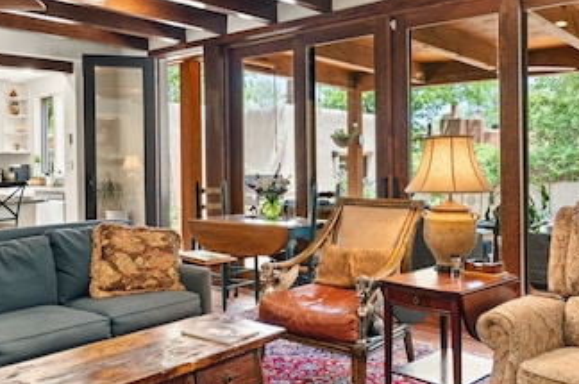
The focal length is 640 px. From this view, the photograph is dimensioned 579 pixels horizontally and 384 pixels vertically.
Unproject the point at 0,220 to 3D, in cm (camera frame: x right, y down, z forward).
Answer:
(-244, 24, 520)

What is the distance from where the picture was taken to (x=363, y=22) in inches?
188

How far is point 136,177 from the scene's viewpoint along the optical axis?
641 centimetres

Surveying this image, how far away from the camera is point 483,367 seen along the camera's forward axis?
3.22 metres

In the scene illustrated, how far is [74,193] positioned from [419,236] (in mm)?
3700

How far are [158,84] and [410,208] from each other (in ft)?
12.0

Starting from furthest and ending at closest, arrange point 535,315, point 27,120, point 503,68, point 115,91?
1. point 27,120
2. point 115,91
3. point 503,68
4. point 535,315

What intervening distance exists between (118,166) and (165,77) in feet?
3.40

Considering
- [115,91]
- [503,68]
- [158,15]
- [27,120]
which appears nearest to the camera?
[503,68]

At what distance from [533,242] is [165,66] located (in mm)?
3918

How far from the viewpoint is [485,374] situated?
10.2 feet

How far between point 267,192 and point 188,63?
253 cm

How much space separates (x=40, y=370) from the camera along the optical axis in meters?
2.11

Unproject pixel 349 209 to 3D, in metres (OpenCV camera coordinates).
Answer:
(0.33, 0.10, 3.79)

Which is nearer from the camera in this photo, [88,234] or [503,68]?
[88,234]

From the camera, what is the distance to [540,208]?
4153mm

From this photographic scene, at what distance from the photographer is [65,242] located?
11.1 feet

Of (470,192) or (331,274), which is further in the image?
(331,274)

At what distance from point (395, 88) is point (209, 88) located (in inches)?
73.8

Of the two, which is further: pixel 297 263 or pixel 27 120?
pixel 27 120

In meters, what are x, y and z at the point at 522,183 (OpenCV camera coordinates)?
(1.41, -0.06, 4.13)

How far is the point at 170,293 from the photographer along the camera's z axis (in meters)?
3.39

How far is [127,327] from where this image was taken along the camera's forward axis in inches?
120
